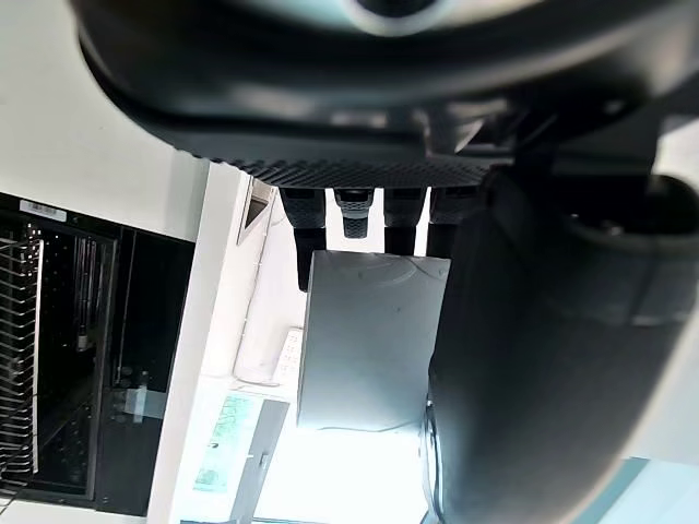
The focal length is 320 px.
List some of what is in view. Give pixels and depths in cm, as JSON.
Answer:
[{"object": "cup", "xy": [366, 338], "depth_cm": 10.5}]

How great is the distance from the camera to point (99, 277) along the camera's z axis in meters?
0.46

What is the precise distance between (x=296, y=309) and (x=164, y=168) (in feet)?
2.38

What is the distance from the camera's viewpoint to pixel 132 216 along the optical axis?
431 millimetres

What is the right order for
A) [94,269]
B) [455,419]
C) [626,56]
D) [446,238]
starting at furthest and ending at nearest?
[94,269] > [446,238] > [455,419] > [626,56]

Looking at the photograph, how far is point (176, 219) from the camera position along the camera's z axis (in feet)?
1.44

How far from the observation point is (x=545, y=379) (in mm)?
46

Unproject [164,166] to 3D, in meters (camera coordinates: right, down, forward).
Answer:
(-0.257, -0.143, 0.414)

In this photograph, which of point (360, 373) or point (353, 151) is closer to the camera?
point (353, 151)

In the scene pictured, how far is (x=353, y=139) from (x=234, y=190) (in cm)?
40.2

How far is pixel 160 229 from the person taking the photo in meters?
0.44

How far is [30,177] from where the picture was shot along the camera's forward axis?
1.303 feet

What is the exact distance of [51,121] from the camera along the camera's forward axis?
1.245ft

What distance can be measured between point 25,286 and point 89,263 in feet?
0.35

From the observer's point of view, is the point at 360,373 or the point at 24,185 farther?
the point at 24,185

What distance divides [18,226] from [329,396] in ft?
1.82

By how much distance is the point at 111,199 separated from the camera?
420 millimetres

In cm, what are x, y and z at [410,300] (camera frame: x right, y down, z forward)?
(1.4, 0.7, 10.5)
